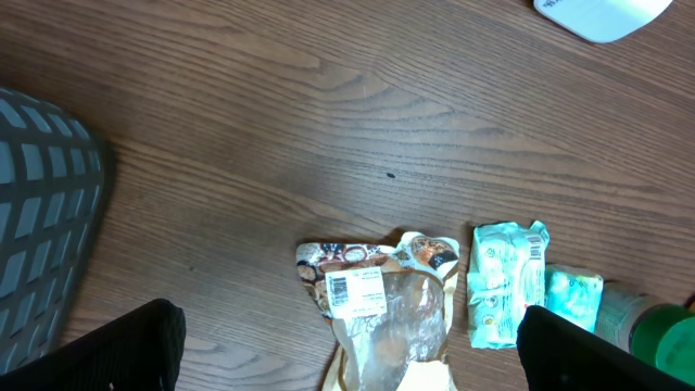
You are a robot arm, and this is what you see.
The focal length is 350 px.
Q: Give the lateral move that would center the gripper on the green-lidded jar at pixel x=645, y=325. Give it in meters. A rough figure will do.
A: 0.26m right.
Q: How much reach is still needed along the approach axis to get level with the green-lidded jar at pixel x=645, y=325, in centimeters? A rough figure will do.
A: 15cm.
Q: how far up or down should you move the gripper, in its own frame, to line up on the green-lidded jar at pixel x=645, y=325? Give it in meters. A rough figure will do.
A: 0.16m down.
